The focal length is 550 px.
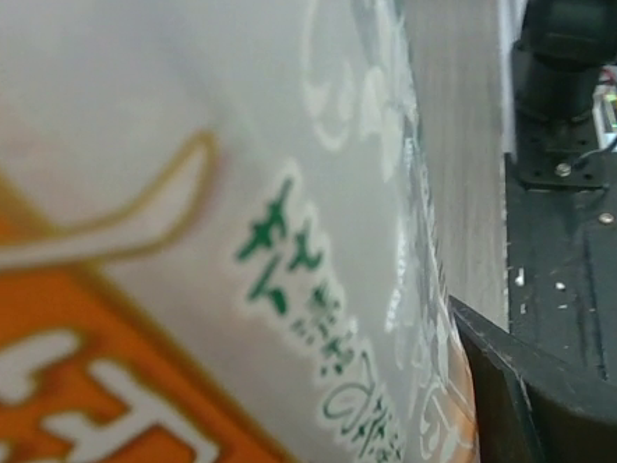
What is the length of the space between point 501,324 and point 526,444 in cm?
32.0

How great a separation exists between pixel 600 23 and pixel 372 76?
1.310ft

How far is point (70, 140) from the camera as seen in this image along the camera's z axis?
0.153 ft

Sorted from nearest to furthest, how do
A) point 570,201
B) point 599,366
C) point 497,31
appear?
point 599,366, point 570,201, point 497,31

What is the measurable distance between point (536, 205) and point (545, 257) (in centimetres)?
4.8

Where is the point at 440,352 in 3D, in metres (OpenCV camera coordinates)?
(0.020, 0.018, 0.082)

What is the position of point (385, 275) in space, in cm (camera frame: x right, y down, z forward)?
(1.0, 0.5, 6.7)

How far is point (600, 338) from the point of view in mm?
361

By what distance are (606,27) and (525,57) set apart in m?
0.09

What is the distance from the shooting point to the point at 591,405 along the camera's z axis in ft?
0.23

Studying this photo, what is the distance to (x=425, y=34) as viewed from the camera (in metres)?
0.57

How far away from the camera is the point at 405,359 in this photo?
0.243 ft

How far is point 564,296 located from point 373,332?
36.0 cm

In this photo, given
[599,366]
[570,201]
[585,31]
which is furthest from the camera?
[570,201]

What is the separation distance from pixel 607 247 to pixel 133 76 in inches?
16.74

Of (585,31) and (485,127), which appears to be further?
(485,127)

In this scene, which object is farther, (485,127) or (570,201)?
(485,127)

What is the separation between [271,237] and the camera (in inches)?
2.20

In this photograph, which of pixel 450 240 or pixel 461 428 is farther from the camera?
pixel 450 240

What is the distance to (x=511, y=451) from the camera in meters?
0.08

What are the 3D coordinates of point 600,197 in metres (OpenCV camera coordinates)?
(0.231, -0.027, 0.424)

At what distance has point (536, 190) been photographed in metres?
0.44

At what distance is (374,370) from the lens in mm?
70
